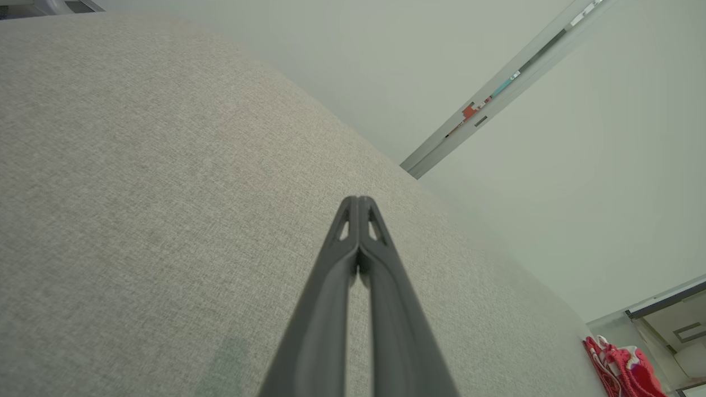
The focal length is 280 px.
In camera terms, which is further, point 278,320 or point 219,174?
point 219,174

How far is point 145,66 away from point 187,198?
0.152 meters

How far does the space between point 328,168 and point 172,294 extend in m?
0.196

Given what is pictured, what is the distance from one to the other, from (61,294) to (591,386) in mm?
632

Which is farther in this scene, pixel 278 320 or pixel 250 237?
pixel 250 237

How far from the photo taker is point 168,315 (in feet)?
0.467

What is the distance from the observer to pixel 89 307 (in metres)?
0.125

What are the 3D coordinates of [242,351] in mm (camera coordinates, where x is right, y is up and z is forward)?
(-62, -86, 154)

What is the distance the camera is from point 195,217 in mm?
180

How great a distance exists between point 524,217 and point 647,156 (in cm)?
33.2

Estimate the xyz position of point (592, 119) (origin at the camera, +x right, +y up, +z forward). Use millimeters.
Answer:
(588, 194, 655)

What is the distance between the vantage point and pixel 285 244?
0.211m

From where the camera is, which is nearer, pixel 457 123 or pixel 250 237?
pixel 250 237

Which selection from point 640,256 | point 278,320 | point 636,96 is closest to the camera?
point 278,320

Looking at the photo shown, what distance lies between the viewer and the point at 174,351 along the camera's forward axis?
0.136 m

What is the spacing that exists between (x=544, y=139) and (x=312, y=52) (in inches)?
24.71

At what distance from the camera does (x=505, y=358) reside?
0.981 feet

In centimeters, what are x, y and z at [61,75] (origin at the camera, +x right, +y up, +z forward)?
(-21.1, 8.9, 18.2)

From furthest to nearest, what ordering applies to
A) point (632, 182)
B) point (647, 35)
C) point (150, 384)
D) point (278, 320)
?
point (632, 182)
point (647, 35)
point (278, 320)
point (150, 384)

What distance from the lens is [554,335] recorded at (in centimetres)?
43.1

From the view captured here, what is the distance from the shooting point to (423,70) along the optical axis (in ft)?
2.121

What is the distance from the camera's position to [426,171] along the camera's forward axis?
2.619 ft

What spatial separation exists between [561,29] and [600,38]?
0.087 m
